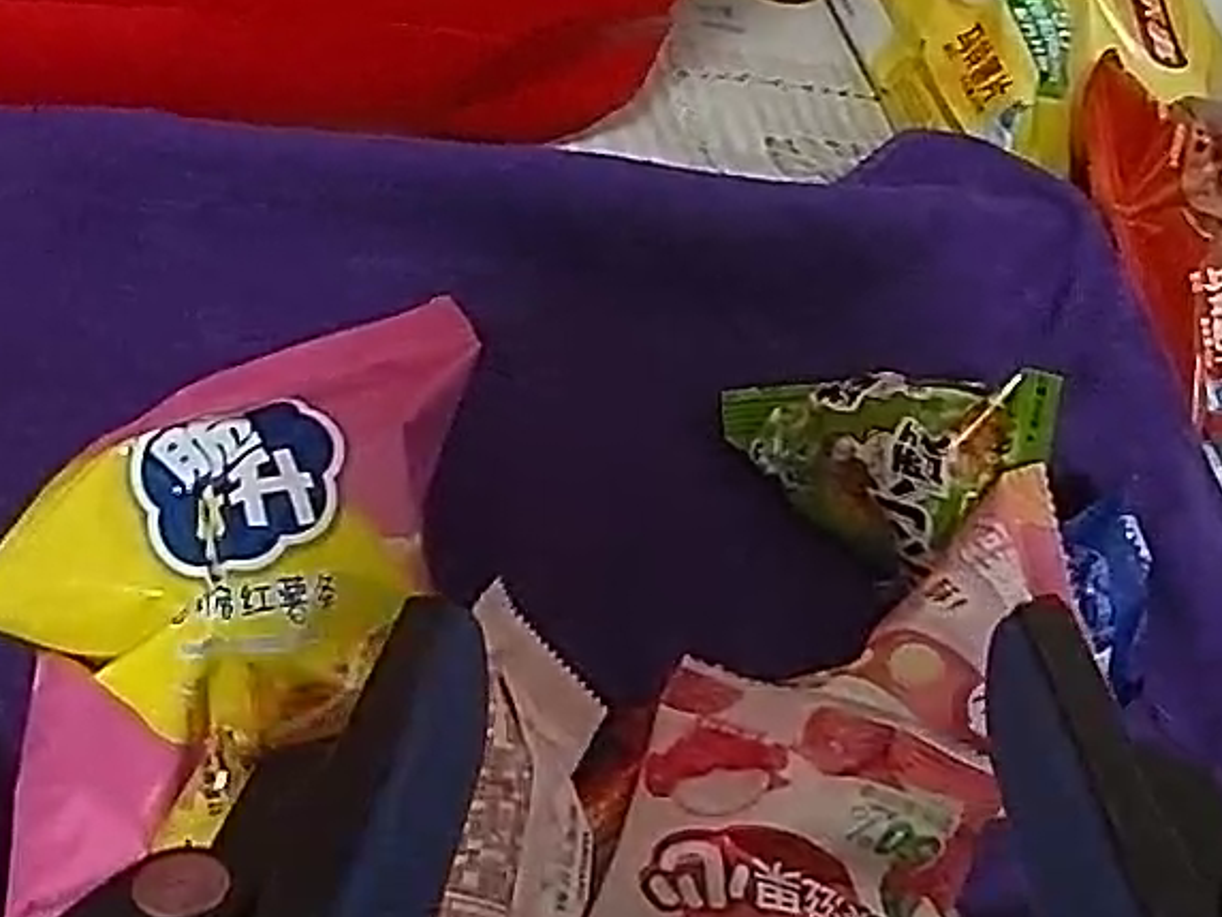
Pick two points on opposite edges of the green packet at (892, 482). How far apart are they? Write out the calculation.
Actual size ≈ 4.4 cm
Edges: (891, 372), (894, 569)
Size in pixels = √((894 - 891)² + (569 - 372)²) = 197 px
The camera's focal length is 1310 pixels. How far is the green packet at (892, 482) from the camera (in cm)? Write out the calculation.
Distance from the camera = focal length · actual size / size in pixels = 1310 · 4.4 / 197 = 29.3 cm
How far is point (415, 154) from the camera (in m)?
0.28
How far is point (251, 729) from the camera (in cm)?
17.5
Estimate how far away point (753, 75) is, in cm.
41.6
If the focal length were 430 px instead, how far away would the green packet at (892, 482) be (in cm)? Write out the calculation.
Distance from the camera = focal length · actual size / size in pixels = 430 · 4.4 / 197 = 9.6 cm
